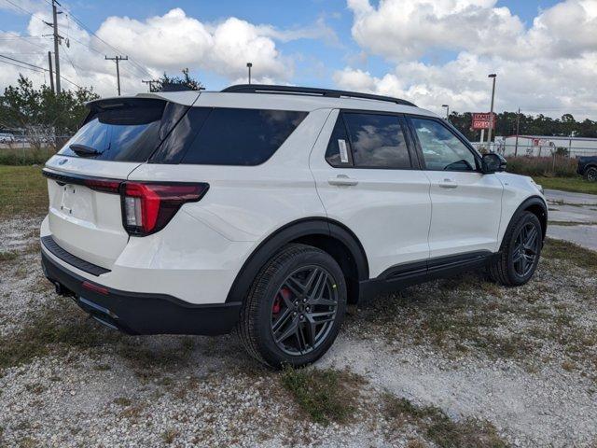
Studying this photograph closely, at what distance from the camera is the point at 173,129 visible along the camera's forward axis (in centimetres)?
268

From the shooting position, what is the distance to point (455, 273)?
4219 millimetres

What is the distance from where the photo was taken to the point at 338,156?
3.24m

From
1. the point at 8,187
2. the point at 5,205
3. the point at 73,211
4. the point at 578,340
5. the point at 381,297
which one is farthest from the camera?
the point at 8,187

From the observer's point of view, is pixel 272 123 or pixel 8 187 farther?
pixel 8 187

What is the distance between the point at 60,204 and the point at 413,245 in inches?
101

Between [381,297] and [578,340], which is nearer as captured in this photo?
[578,340]

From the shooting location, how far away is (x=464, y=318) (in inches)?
162

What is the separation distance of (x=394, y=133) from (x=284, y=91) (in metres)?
0.97

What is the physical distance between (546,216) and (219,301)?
13.7ft

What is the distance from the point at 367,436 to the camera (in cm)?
250

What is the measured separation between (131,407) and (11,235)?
17.4 ft

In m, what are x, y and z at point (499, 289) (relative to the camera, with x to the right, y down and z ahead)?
(2.08, 0.68, 4.92)

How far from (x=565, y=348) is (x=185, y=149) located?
3.11 meters

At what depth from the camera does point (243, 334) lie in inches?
114

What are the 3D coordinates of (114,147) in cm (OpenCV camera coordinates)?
(-110, -45, 283)

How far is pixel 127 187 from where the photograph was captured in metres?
2.51

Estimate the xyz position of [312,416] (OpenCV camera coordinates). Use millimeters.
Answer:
(80, 1060, 2613)

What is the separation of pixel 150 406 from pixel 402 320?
7.19 ft

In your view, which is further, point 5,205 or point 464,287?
point 5,205

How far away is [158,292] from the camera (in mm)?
2543

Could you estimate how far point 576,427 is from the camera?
2.63 metres

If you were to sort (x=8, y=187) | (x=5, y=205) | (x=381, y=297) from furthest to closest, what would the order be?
(x=8, y=187), (x=5, y=205), (x=381, y=297)
